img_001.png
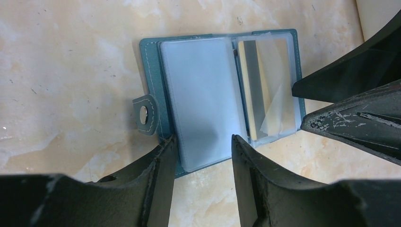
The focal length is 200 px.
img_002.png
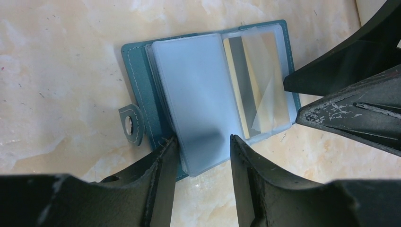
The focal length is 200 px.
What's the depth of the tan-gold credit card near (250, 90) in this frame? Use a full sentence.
The tan-gold credit card near (250, 90) lies at roughly 18 centimetres from the camera.
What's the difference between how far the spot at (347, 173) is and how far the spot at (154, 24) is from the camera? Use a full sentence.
Measured from the camera, the spot at (347, 173) sits behind the spot at (154, 24) by 11 centimetres.
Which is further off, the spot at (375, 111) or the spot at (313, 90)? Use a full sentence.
Between the spot at (375, 111) and the spot at (313, 90), the greater distance from the camera belongs to the spot at (313, 90).
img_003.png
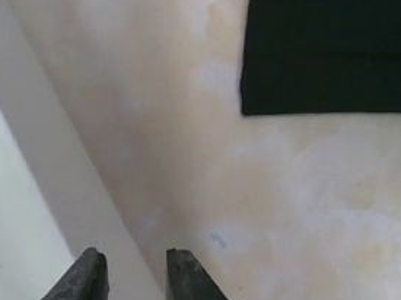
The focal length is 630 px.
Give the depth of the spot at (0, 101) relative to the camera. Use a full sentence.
The z-distance from the camera to the spot at (0, 101) is 18 centimetres.
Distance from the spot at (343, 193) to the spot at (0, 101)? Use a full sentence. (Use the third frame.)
The Euclidean distance from the spot at (0, 101) to the spot at (343, 193) measures 12 centimetres.
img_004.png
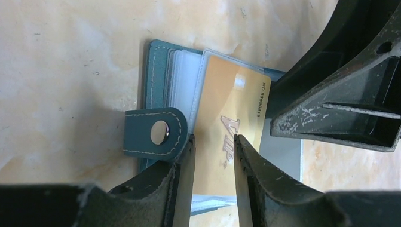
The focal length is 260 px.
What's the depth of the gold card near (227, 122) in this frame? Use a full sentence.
In this image, the depth of the gold card near (227, 122) is roughly 17 centimetres.
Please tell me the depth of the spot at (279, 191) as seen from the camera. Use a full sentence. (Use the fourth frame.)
The distance from the camera to the spot at (279, 191) is 7 centimetres.
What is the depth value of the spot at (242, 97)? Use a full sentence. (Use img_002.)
The camera is separated from the spot at (242, 97) by 17 centimetres.
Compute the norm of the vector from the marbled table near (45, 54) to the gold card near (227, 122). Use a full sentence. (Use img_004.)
The marbled table near (45, 54) and the gold card near (227, 122) are 10 centimetres apart.
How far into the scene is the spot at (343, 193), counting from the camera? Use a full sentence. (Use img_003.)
The spot at (343, 193) appears at a camera distance of 23 centimetres.
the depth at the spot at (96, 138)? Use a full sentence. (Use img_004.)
The spot at (96, 138) appears at a camera distance of 13 centimetres.
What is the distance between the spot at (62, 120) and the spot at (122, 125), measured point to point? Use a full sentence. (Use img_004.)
Taking depth into account, the spot at (62, 120) and the spot at (122, 125) are 3 centimetres apart.
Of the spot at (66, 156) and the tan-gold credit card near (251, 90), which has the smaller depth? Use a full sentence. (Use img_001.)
Between the spot at (66, 156) and the tan-gold credit card near (251, 90), the one that comes first in depth is the spot at (66, 156).
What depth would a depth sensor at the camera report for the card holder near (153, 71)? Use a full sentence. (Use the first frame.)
From where the picture was taken, the card holder near (153, 71) is about 14 centimetres away.
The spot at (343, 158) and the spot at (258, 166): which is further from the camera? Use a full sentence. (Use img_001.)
Of the spot at (343, 158) and the spot at (258, 166), the more distant from the viewpoint is the spot at (343, 158).
